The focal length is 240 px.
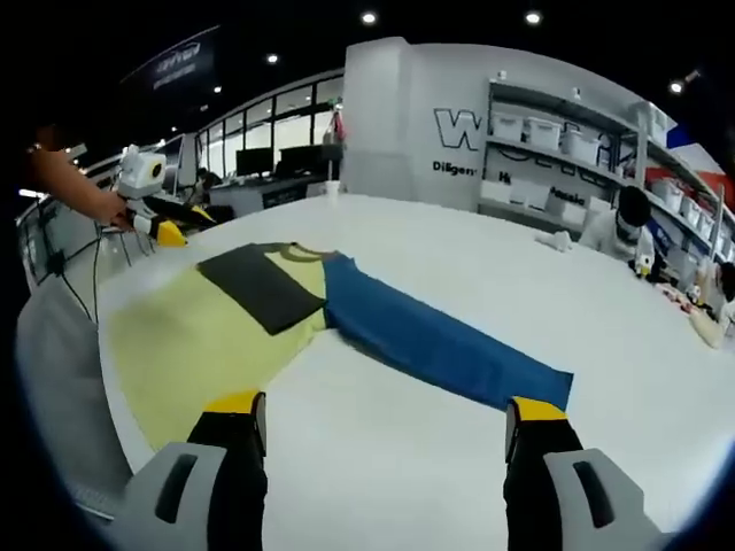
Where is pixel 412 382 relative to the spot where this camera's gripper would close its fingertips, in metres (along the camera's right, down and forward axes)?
(0.019, 0.037, 0.094)

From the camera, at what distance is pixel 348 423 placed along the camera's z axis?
18.0cm

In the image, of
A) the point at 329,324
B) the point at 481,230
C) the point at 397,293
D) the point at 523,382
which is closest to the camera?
the point at 523,382

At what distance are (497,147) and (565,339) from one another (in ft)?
8.136

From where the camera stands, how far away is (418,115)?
217.9cm

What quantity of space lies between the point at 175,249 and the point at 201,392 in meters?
0.580

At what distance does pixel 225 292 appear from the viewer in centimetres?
33.5

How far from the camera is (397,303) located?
0.334 metres

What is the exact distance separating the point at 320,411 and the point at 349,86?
312.3 cm

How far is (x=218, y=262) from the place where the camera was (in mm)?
418

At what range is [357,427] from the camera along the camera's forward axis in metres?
0.177

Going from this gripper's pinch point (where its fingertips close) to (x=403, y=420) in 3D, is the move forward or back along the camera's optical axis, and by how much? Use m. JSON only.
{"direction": "forward", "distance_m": 0.057}

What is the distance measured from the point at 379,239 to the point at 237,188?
2.292 metres

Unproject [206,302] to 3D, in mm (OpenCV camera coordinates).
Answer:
(-274, 23, 309)

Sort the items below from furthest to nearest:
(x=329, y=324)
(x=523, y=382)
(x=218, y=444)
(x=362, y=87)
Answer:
(x=362, y=87) > (x=329, y=324) > (x=523, y=382) > (x=218, y=444)

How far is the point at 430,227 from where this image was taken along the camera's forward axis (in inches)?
27.34

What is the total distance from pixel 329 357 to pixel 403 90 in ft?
9.408

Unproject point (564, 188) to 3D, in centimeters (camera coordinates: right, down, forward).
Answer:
(189.8, -102.5, 183.8)

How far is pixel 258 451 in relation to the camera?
0.071m

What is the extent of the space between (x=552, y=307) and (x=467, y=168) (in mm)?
2387

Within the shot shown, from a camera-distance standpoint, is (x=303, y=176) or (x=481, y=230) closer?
(x=481, y=230)

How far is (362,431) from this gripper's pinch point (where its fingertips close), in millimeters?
82

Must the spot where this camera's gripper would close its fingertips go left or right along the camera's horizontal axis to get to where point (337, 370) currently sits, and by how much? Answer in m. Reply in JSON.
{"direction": "left", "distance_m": 0.055}

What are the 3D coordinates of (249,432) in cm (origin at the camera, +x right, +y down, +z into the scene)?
(-4.8, 5.3, 6.8)

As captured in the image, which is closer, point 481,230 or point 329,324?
point 329,324

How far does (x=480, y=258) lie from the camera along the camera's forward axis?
50.9 centimetres

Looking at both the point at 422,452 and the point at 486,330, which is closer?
the point at 422,452
